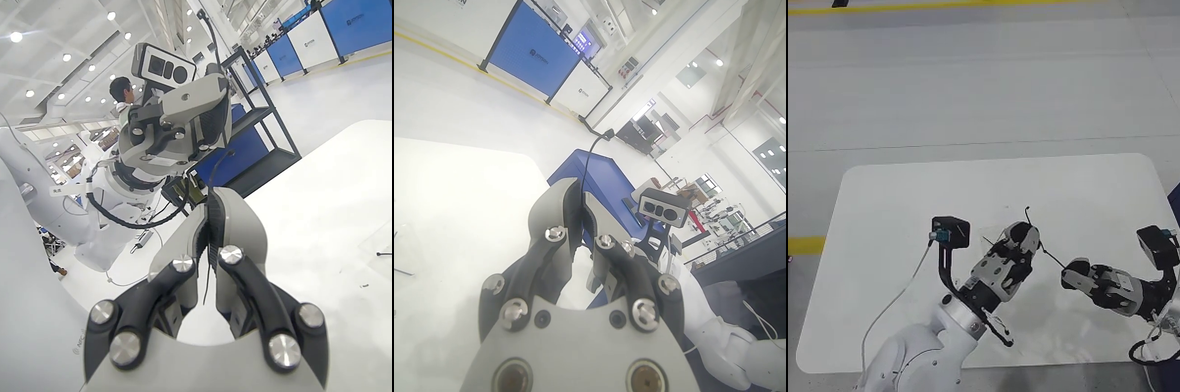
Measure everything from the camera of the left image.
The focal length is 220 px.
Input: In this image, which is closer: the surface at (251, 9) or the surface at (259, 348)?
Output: the surface at (259, 348)
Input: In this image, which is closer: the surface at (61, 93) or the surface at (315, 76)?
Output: the surface at (315, 76)
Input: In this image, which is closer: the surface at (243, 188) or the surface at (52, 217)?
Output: the surface at (52, 217)
